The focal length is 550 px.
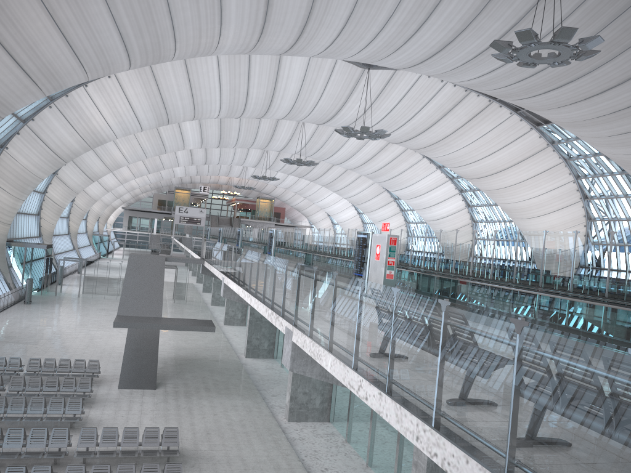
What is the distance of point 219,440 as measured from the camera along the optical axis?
668 inches

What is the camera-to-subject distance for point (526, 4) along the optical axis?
2467 cm

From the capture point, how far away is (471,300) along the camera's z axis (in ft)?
41.2

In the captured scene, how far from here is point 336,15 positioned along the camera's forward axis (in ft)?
81.8

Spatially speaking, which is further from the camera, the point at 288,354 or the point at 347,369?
the point at 288,354

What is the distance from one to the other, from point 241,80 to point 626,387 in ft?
129

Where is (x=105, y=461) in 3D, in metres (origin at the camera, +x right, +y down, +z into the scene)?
(-5.63, 6.05, 14.68)

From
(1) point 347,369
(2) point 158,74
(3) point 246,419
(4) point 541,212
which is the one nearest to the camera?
(1) point 347,369

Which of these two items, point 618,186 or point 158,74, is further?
point 618,186

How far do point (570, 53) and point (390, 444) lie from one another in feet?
50.2

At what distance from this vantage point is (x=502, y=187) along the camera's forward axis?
5064 cm

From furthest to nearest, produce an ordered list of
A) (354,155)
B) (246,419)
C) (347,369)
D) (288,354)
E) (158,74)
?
(354,155)
(158,74)
(246,419)
(288,354)
(347,369)

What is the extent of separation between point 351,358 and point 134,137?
53.7m

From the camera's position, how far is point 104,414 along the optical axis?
1828cm

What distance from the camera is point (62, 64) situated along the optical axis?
905 inches

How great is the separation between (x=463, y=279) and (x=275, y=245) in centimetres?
1721

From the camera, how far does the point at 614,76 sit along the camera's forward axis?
2854cm

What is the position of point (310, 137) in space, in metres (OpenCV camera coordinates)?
(-0.58, -11.06, 60.75)

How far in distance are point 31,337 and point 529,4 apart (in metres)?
29.4

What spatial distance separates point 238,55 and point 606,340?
33.2 metres

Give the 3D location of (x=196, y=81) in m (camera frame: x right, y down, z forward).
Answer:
(-8.39, -10.97, 38.67)

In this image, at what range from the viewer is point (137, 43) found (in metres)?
23.8

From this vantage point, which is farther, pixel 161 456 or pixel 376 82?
pixel 376 82
